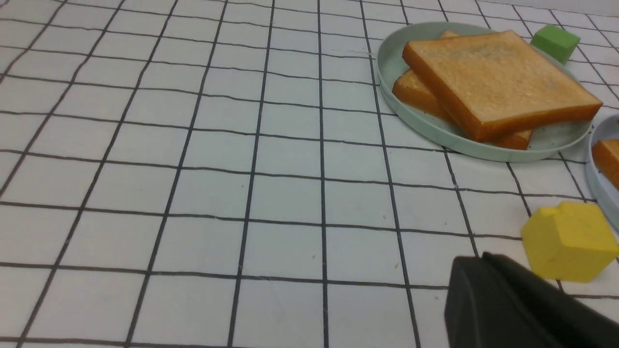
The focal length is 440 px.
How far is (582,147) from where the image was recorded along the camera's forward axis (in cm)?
35.5

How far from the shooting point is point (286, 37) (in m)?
0.410

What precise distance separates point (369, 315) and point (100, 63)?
0.282m

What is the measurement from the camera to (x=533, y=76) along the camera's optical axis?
348 millimetres

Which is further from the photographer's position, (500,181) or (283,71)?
(283,71)

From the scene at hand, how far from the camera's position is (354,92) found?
366mm

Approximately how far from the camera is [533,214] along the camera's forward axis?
10.73 inches

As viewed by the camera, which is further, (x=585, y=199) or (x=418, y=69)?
(x=418, y=69)

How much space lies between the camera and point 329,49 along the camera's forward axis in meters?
0.407

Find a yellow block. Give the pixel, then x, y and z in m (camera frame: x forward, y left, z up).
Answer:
(570, 241), at (0.241, -0.142, -0.034)

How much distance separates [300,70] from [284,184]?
0.439 ft

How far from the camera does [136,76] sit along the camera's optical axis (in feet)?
1.121

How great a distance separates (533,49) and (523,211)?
0.527ft

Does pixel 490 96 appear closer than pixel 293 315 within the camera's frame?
No

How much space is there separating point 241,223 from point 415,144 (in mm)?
149

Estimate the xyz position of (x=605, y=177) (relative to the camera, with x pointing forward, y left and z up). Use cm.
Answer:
(33.1, -22.2, 0.1)

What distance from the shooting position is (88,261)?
0.757 feet

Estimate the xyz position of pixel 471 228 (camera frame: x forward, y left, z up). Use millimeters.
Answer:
(281, -103, -32)
